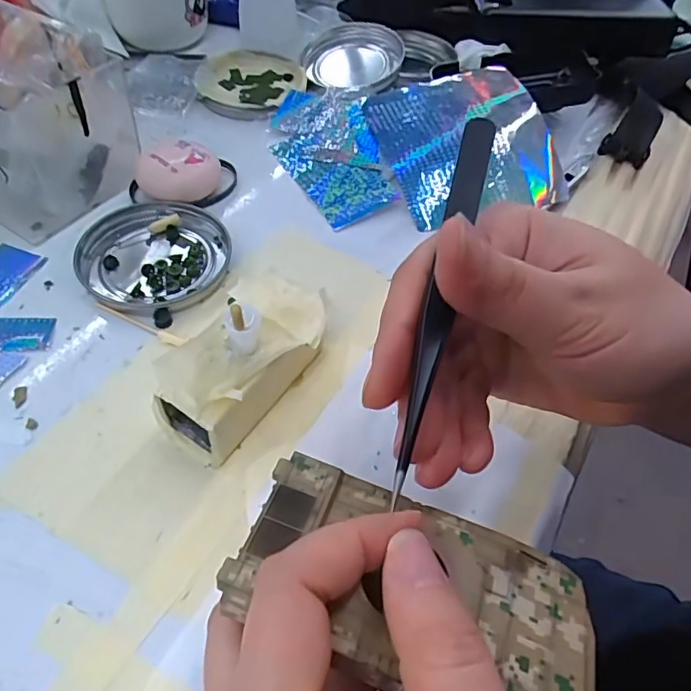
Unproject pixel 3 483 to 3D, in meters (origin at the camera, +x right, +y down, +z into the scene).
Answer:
(-0.138, 0.056, 0.214)

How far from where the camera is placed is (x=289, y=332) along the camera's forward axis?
230 mm

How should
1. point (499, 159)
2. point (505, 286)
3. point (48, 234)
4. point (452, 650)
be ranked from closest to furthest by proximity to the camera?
point (452, 650)
point (505, 286)
point (48, 234)
point (499, 159)

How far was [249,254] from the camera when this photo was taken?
0.303 meters

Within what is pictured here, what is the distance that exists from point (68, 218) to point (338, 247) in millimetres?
156

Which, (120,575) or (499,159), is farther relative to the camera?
(499,159)

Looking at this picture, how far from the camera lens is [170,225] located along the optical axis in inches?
12.05

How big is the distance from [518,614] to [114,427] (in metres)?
0.175

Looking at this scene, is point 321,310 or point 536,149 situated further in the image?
point 536,149

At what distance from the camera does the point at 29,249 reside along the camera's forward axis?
0.295 metres

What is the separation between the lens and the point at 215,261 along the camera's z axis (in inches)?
11.74

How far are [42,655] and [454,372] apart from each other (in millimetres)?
169

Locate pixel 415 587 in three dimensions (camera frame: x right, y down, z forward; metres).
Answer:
(0.017, 0.058, 0.130)

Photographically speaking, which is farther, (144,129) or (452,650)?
(144,129)

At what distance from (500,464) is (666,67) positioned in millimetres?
360

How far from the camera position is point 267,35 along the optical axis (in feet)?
1.440

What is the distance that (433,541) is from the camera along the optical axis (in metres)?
0.159

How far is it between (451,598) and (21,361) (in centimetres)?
22.0

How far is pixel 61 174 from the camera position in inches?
11.74

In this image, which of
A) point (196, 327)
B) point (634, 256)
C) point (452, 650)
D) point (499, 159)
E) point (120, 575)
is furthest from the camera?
point (499, 159)

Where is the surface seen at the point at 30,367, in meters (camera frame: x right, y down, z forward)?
(-0.146, 0.010, 0.248)

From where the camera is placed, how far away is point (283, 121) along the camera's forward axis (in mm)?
375
